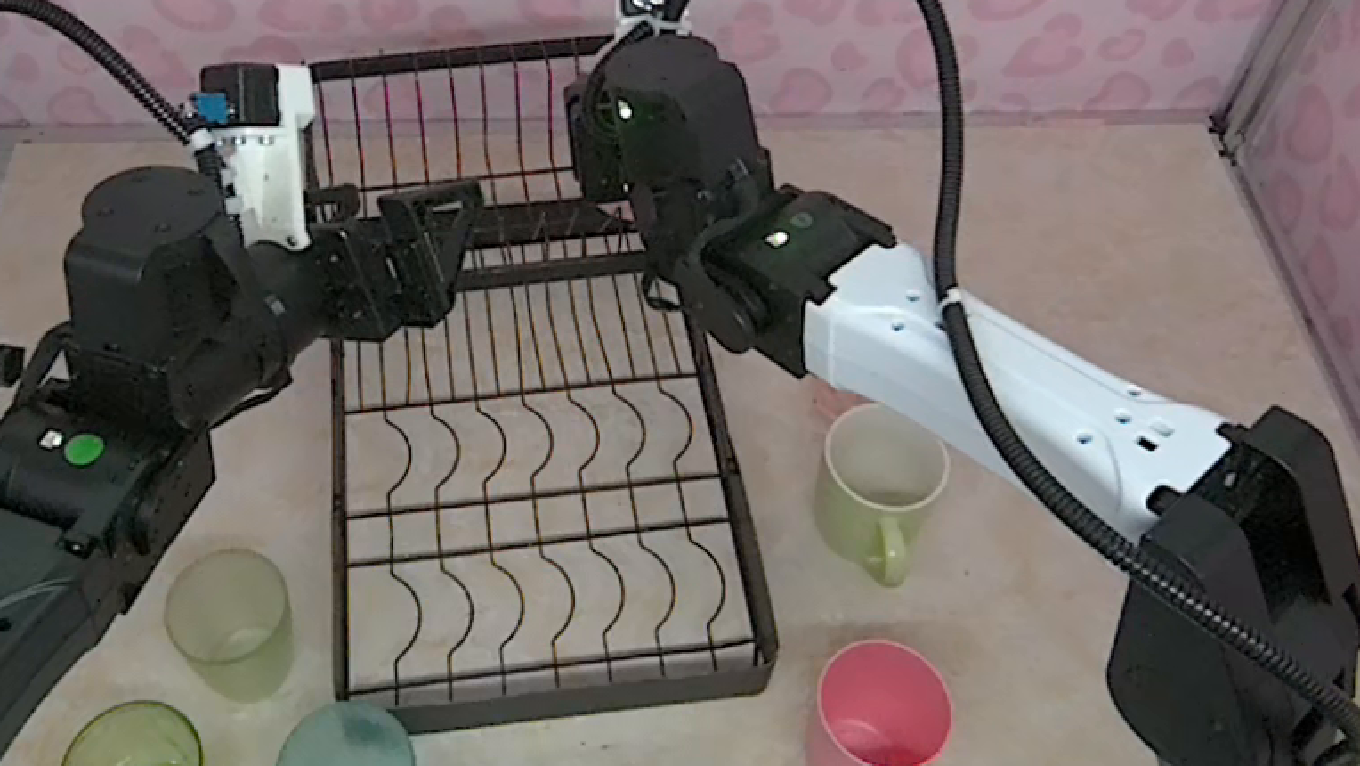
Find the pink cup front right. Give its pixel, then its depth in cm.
(882, 715), 85.9 cm
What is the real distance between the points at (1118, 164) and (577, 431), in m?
0.579
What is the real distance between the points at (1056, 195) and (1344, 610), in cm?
70.4
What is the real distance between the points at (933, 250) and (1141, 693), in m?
0.203
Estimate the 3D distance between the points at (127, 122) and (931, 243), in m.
0.864
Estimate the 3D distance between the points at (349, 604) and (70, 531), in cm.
42.0
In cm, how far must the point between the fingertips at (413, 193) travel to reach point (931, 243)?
28.0
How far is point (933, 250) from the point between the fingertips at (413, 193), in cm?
28.2
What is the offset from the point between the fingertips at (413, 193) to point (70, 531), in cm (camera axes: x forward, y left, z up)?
-22.4, 11.2, -13.9
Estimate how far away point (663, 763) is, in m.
0.868
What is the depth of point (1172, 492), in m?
0.506
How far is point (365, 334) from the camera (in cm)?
65.6
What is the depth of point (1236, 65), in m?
1.219
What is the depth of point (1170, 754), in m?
0.542
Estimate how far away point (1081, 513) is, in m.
0.477
